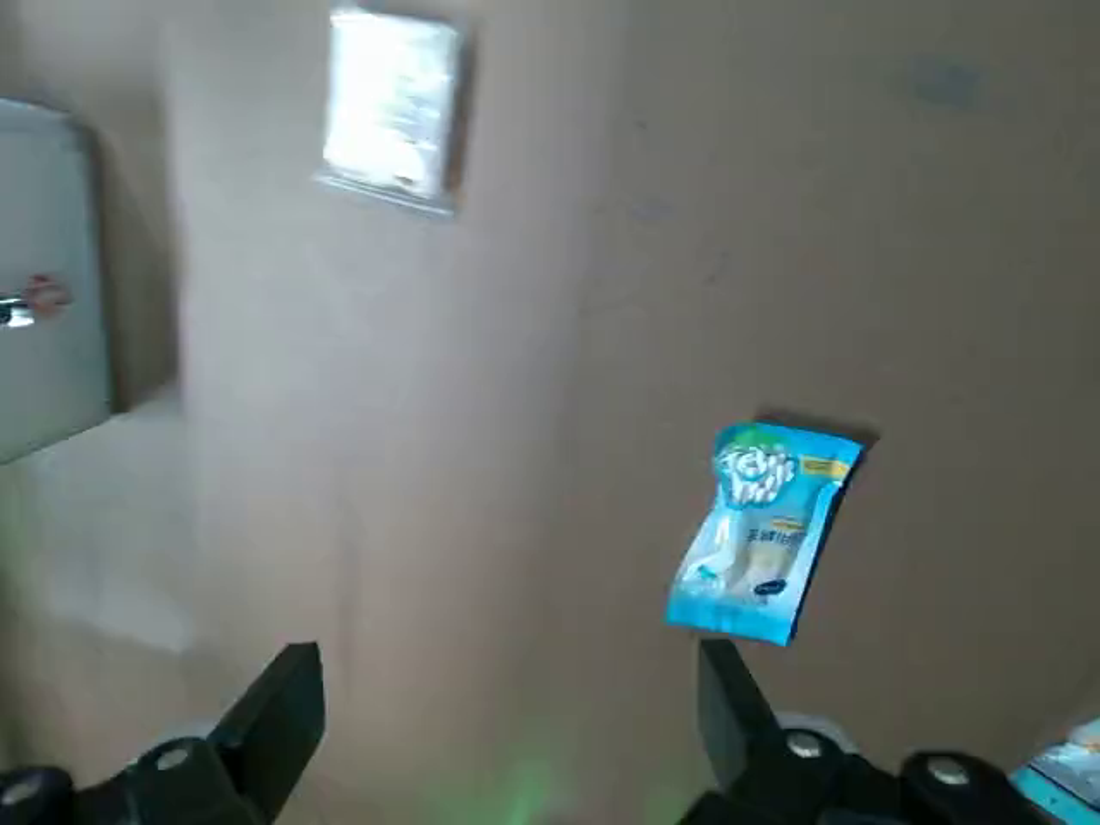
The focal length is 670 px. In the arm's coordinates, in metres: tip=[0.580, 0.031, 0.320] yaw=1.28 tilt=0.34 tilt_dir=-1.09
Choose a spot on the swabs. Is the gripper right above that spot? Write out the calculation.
Swabs: at (765, 531)
Spot straight below the gripper: (658, 338)
Error right in the picture ≈ 0.081 m
Error up in the picture ≈ -0.130 m
Picture right, in the arm's axes = (cos(yaw), sin(yaw)) = (cos(1.28), sin(1.28)) = (0.287, 0.958)
Picture up, in the arm's axes = (-sin(yaw), cos(yaw)) = (-0.958, 0.287)
Move = error right × picture right + error up × picture up = 0.081 × (0.287, 0.958) + (-0.130) × (-0.958, 0.287) = (0.148, 0.040) m
New position = tip + move = (0.580, 0.031) + (0.148, 0.040) = (0.728, 0.071) m
Distance to move = √(0.148² + 0.040²) = 0.153 m
Lined up (within 0.02 m)? 0.153 ≥ 0.02, so no
